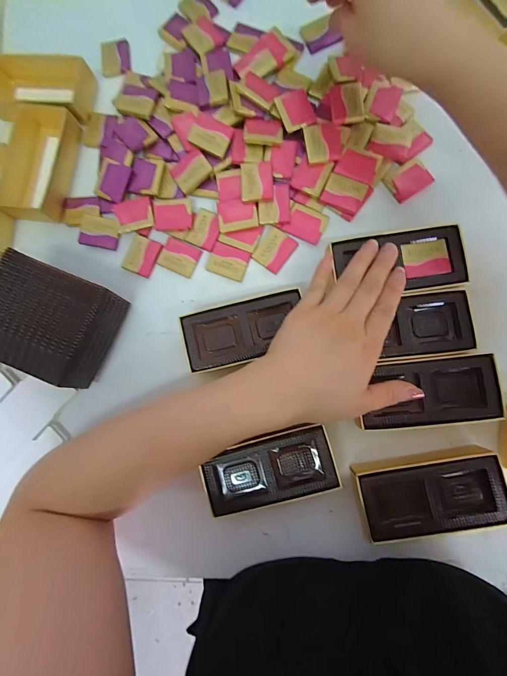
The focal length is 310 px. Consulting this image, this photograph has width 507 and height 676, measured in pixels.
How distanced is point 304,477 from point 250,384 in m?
0.097

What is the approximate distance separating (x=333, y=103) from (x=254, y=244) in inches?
6.42

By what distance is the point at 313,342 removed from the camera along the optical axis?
23.1cm

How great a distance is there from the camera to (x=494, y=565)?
0.265m

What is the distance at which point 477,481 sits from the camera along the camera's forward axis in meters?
0.250

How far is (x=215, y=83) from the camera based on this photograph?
31.7cm

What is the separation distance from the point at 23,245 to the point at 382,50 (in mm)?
382

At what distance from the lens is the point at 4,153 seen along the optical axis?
0.319 meters

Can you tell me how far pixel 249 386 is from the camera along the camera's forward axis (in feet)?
0.801

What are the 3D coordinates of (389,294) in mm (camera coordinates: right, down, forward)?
(116, -37, 259)

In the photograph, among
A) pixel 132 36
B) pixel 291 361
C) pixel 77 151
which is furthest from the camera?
pixel 132 36

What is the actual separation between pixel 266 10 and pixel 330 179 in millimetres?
221

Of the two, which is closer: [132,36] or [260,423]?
[260,423]

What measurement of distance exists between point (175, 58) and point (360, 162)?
23.5 centimetres

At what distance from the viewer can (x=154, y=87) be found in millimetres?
334

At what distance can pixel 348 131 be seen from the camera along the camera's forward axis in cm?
30.9

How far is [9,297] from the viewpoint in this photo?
10.58 inches

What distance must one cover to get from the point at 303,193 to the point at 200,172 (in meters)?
0.107

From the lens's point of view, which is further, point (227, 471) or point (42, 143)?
point (42, 143)

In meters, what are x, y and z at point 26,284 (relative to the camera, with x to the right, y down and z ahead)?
(-0.200, -0.047, 0.269)

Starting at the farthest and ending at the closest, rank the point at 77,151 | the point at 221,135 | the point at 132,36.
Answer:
the point at 132,36
the point at 77,151
the point at 221,135

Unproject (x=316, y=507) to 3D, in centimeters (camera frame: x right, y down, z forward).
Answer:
(5.9, 15.8, 28.5)

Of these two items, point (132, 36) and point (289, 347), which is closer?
point (289, 347)
